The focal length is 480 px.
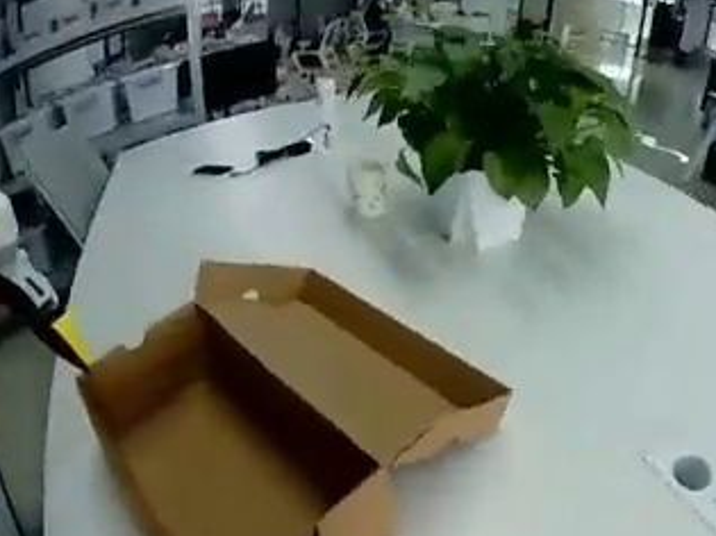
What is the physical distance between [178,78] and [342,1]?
15.059ft

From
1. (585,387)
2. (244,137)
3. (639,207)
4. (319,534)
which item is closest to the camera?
(319,534)

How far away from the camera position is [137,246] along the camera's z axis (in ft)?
2.717

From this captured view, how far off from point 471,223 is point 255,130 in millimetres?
938

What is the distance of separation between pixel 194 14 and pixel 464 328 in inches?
78.73

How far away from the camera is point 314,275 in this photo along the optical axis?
0.580m

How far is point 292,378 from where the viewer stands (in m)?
0.385

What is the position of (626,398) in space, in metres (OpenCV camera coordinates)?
(0.268, 0.130, 0.416)

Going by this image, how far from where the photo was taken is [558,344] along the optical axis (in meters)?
0.499

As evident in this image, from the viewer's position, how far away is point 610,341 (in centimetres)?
49.1

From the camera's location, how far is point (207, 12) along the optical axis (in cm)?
547.6

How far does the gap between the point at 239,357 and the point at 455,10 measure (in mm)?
6270

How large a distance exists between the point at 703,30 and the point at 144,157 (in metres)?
6.002

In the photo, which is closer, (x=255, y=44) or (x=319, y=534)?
(x=319, y=534)

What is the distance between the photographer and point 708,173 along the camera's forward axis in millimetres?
3114

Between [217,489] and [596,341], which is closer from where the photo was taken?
[217,489]

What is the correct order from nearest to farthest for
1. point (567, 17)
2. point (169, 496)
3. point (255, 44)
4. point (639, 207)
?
1. point (169, 496)
2. point (639, 207)
3. point (255, 44)
4. point (567, 17)

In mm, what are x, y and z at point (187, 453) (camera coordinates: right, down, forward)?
(-175, 167, 423)

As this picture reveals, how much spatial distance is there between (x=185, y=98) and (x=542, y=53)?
210.8cm

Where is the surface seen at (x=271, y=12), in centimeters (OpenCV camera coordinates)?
(-137.2, -343.2, 578.9)

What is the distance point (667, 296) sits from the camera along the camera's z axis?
0.557 meters

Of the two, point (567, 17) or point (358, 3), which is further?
point (358, 3)

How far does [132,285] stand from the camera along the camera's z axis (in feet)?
2.334
